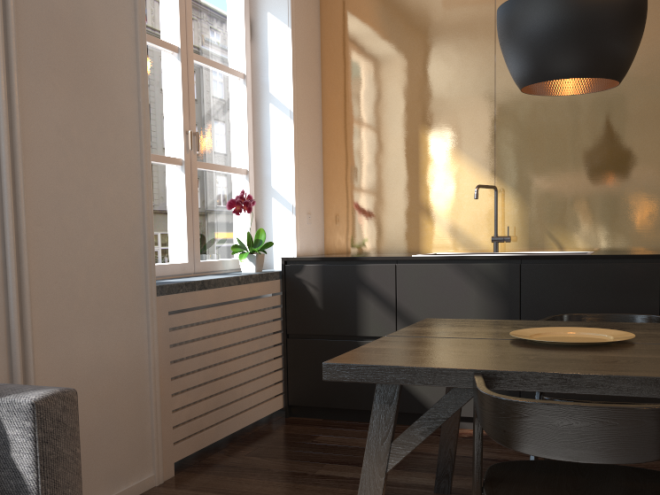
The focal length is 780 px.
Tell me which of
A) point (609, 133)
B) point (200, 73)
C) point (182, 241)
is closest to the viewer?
point (609, 133)

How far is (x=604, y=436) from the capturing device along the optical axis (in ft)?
4.80

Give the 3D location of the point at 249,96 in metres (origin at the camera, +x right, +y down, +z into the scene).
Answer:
(-0.46, -0.85, 4.51)

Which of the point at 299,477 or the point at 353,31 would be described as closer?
the point at 299,477

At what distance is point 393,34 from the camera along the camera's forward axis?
475 cm

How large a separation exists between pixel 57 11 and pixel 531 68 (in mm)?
1563

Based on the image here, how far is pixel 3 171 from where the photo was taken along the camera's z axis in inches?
94.0

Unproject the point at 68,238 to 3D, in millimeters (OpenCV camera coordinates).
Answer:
(-893, -29, 2687)

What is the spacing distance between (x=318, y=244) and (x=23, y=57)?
2549mm

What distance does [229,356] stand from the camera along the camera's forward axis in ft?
12.2

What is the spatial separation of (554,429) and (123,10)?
231 centimetres

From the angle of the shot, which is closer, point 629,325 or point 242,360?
point 629,325

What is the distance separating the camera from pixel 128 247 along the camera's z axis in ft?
9.87

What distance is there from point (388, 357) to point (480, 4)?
310 centimetres

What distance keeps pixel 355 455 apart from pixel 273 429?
0.67 m

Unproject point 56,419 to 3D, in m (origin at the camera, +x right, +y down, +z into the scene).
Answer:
(-0.63, 0.39, 1.77)

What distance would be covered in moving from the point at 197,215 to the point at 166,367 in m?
0.98

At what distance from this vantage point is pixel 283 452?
3.59 meters

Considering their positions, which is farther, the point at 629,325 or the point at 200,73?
the point at 200,73

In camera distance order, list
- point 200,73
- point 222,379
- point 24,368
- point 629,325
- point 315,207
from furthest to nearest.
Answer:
point 200,73, point 315,207, point 222,379, point 629,325, point 24,368

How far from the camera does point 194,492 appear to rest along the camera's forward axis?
9.91 ft

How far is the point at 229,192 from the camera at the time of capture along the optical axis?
53038 mm

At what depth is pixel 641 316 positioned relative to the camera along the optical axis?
10.0ft
